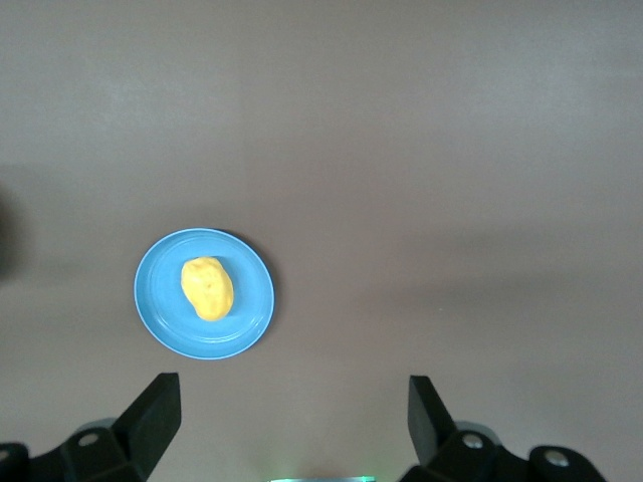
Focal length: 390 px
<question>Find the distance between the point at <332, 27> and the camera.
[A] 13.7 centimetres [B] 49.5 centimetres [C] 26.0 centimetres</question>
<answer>B</answer>
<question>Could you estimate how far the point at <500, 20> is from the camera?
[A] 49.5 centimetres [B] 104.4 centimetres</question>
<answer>A</answer>
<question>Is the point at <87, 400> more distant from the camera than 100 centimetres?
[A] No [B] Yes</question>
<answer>A</answer>
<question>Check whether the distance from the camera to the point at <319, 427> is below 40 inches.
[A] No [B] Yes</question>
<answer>B</answer>
